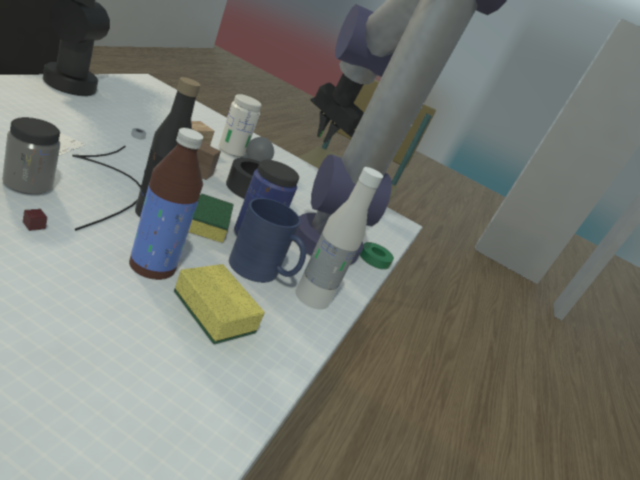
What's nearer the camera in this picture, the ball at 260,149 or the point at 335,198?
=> the point at 335,198
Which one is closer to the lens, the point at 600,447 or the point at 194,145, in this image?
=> the point at 194,145
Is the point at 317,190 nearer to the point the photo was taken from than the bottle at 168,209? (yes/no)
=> no
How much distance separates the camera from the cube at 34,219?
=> 26.3in
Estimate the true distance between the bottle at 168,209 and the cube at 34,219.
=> 7.5in
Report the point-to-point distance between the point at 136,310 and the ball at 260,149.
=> 23.9in
